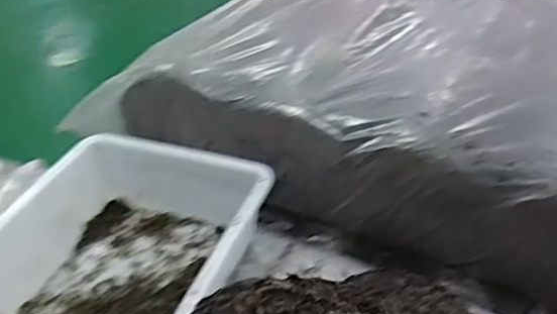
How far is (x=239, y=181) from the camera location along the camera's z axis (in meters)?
0.807

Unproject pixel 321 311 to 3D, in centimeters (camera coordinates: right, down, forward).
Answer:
(3.1, 11.2, 42.2)

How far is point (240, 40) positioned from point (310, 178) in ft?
0.979

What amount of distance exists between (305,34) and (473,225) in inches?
17.89

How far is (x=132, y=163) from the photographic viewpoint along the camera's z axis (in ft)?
2.809

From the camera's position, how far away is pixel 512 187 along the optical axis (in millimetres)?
708

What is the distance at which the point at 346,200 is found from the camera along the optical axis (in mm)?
842

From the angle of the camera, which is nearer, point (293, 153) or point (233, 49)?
point (293, 153)

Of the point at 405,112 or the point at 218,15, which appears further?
the point at 218,15

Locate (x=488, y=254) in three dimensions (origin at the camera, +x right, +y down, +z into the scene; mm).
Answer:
(294, 137, 785)

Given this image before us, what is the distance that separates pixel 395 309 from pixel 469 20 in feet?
2.016

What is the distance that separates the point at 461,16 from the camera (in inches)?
41.20

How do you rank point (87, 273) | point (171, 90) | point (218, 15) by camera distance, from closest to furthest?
point (87, 273), point (171, 90), point (218, 15)

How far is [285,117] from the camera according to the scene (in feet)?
2.722

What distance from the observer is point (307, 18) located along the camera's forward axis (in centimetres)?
107.4

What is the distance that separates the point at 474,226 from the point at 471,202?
0.130 ft

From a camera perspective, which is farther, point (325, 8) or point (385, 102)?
point (325, 8)

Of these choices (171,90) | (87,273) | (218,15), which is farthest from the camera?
(218,15)

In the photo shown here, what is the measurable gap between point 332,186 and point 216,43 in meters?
0.332

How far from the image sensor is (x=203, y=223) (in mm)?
856

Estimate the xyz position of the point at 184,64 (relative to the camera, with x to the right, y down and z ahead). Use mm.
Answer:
(-143, -144, 949)

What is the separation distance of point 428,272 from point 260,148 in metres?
0.306

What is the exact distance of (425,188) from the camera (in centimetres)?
76.8
